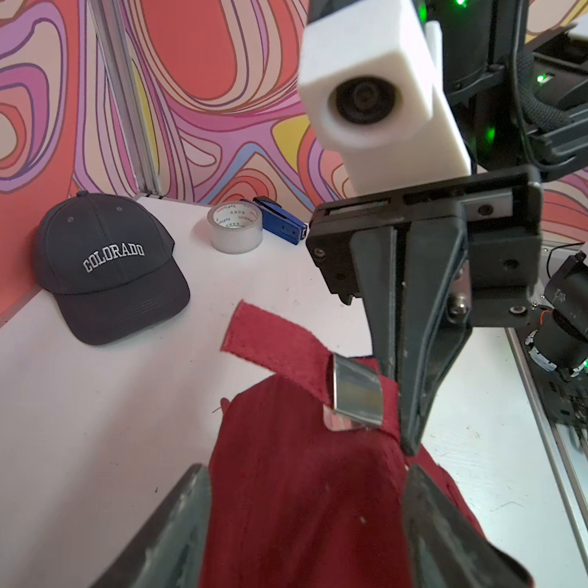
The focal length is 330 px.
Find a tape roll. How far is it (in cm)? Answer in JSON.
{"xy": [232, 219], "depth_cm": 62.7}
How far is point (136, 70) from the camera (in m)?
0.641
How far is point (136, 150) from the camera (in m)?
0.719
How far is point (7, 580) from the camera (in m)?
0.274
